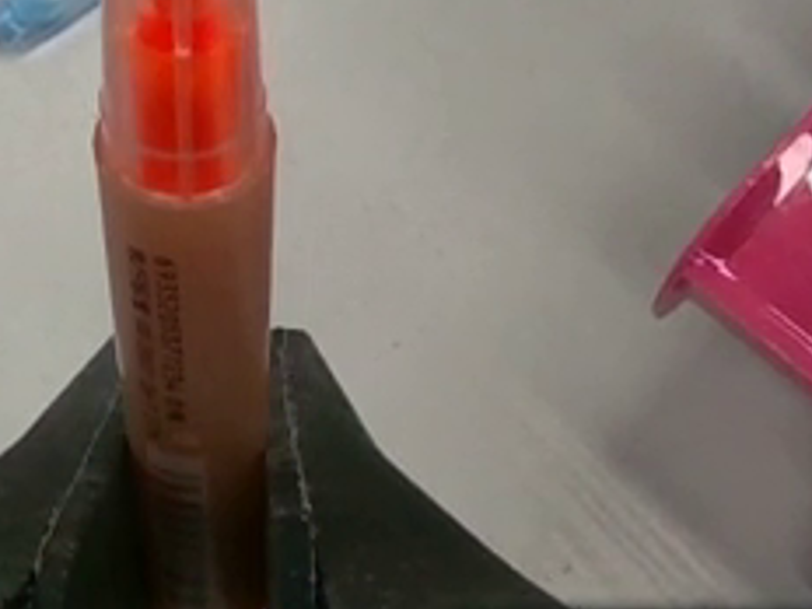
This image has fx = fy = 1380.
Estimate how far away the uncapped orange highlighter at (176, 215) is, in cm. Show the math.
Physical size ≈ 1.1 cm
Endpoints: (103, 215), (271, 215)
Apparent size = 271 - 103 = 168 px
Distance = focal length × physical size / apparent size = 1380 × 1.1 / 168 = 9.0 cm
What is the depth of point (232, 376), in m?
0.104
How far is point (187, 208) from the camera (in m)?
0.090
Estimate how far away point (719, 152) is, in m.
0.367
